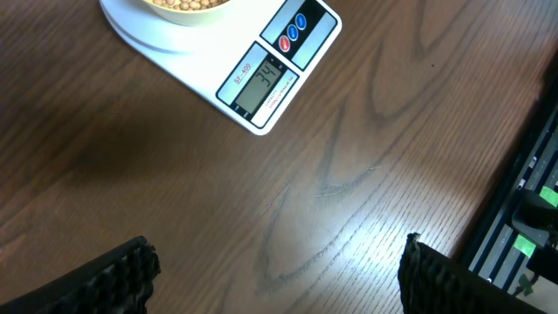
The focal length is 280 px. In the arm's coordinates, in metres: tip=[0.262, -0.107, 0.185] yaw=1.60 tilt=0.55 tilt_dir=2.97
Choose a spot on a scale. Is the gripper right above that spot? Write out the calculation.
Scale: pixel (245, 59)
Where the gripper would land: (256, 205)
Gap right in the picture ≈ -0.013 m
Gap up in the picture ≈ 0.140 m
Picture right, in the arm's axes = (cos(yaw), sin(yaw)) = (cos(1.60), sin(1.60)) = (-0.029, 1.000)
Picture up, in the arm's axes = (-sin(yaw), cos(yaw)) = (-1.000, -0.029)
Move = gap right * picture right + gap up * picture up = -0.013 * (-0.029, 1.000) + 0.140 * (-1.000, -0.029) = (-0.140, -0.017) m
Target = tip + move = (0.262, -0.107) + (-0.140, -0.017) = (0.122, -0.124) m
Length of the move = sqrt((-0.140)^2 + (-0.017)^2) = 0.141 m
Lined up (within 0.02 m)? 0.141 >= 0.02, so no
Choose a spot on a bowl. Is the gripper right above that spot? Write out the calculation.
Bowl: pixel (204, 17)
Where the gripper would land: (256, 205)
Gap right in the picture ≈ -0.046 m
Gap up in the picture ≈ 0.153 m
Picture right, in the arm's axes = (cos(yaw), sin(yaw)) = (cos(1.60), sin(1.60)) = (-0.029, 1.000)
Picture up, in the arm's axes = (-sin(yaw), cos(yaw)) = (-1.000, -0.029)
Move = gap right * picture right + gap up * picture up = -0.046 * (-0.029, 1.000) + 0.153 * (-1.000, -0.029) = (-0.152, -0.050) m
Target = tip + move = (0.262, -0.107) + (-0.152, -0.050) = (0.110, -0.157) m
Length of the move = sqrt((-0.152)^2 + (-0.050)^2) = 0.160 m
Lined up (within 0.02 m)? 0.160 >= 0.02, so no
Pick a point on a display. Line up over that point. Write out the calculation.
Display: pixel (266, 75)
Where the gripper would land: (256, 205)
Gap right in the picture ≈ 0.008 m
Gap up in the picture ≈ 0.127 m
Picture right, in the arm's axes = (cos(yaw), sin(yaw)) = (cos(1.60), sin(1.60)) = (-0.029, 1.000)
Picture up, in the arm's axes = (-sin(yaw), cos(yaw)) = (-1.000, -0.029)
Move = gap right * picture right + gap up * picture up = 0.008 * (-0.029, 1.000) + 0.127 * (-1.000, -0.029) = (-0.127, 0.004) m
Target = tip + move = (0.262, -0.107) + (-0.127, 0.004) = (0.135, -0.103) m
Length of the move = sqrt((-0.127)^2 + 0.004^2) = 0.127 m
Lined up before the move (within 0.02 m)? 0.127 >= 0.02, so no
